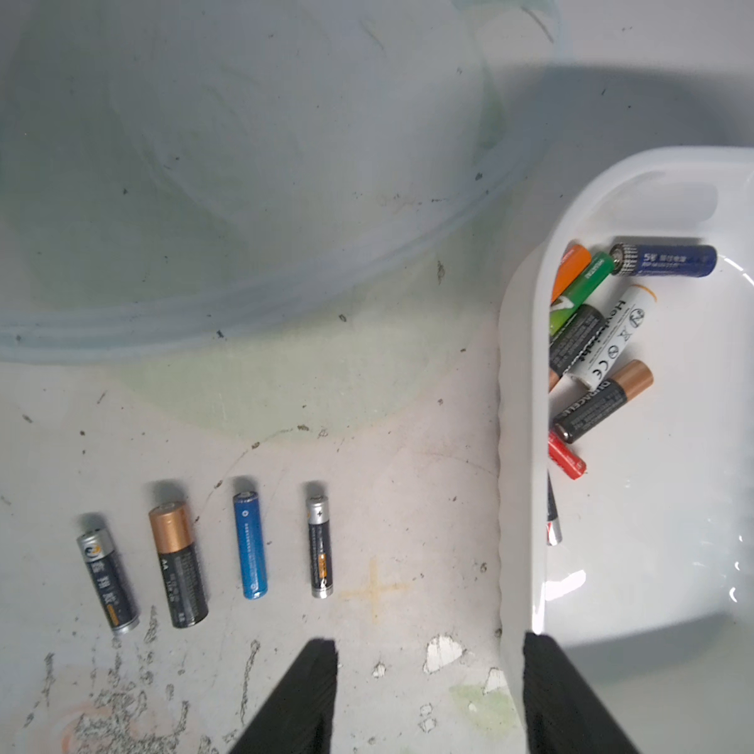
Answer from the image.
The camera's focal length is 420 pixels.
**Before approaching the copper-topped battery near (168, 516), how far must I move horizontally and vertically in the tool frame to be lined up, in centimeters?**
left by 10.6, then down by 3.0

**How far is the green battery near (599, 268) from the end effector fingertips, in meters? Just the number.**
0.156

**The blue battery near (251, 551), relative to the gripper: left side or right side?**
left

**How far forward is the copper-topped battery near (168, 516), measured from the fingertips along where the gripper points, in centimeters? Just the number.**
6.9

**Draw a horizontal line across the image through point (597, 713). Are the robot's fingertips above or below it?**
above

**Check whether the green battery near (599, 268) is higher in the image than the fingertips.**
yes

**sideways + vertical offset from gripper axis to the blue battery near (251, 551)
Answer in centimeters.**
left by 7.7, then down by 4.9

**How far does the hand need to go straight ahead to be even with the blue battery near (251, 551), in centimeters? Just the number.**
7.1

